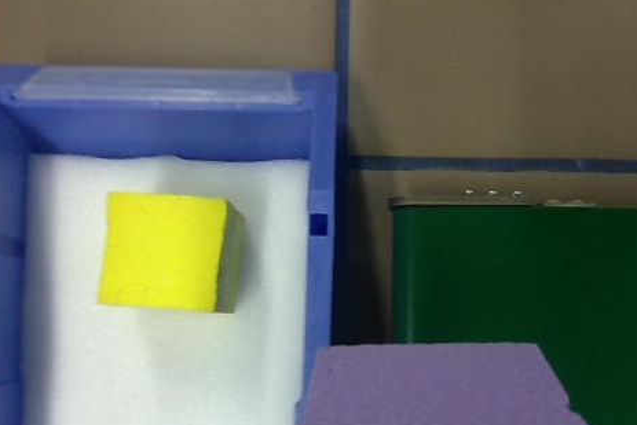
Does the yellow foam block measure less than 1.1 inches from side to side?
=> no
